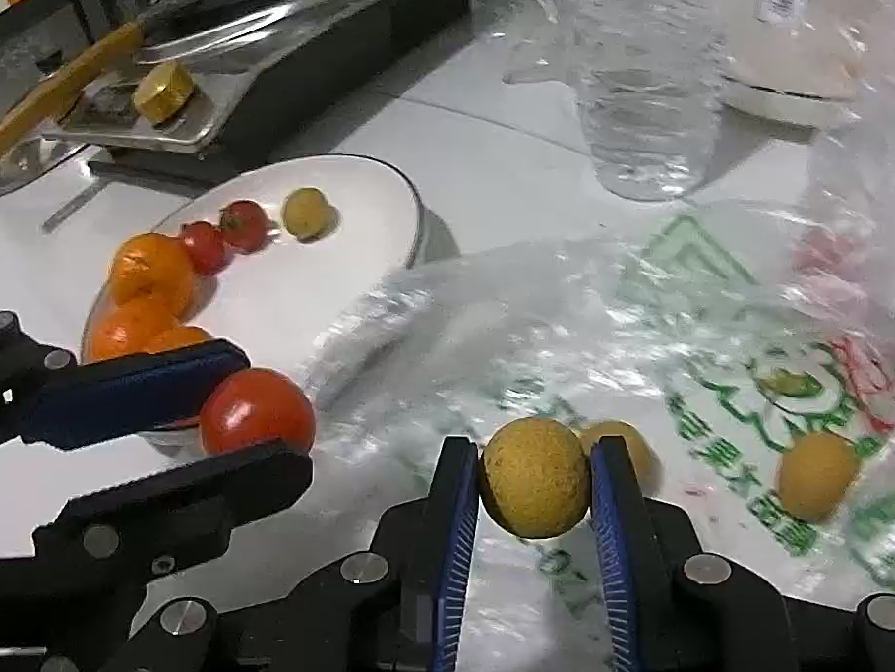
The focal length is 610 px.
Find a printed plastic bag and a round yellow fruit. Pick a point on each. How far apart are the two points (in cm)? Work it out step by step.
Printed plastic bag: at (738, 360), depth ≈ 20.8 cm
Round yellow fruit: at (533, 478), depth ≈ 11.2 cm
Difference in the image plane ≈ 7.5 cm
Depth difference = 20.8 - 11.2 = 9.6 cm
Total distance = sqrt(difference in the image plane^2 + depth difference^2) = sqrt(7.5^2 + 9.6^2) = 12.2 cm
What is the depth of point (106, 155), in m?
0.480
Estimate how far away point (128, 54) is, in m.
0.391
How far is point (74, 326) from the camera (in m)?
0.292
